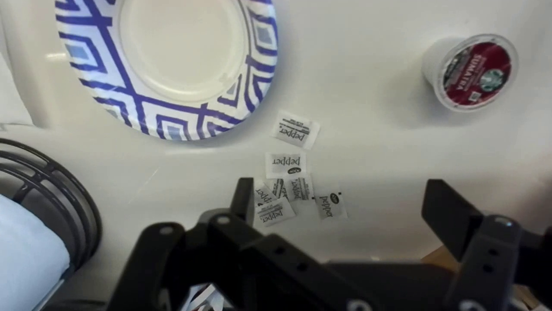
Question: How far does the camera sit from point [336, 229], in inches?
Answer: 12.6 in or so.

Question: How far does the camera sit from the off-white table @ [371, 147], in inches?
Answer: 11.0 in or so.

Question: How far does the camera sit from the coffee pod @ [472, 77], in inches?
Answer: 8.1 in or so.

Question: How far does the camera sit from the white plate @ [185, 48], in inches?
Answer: 9.8 in or so.

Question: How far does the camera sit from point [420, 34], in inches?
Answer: 9.3 in or so.

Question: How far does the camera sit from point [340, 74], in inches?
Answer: 9.9 in or so.

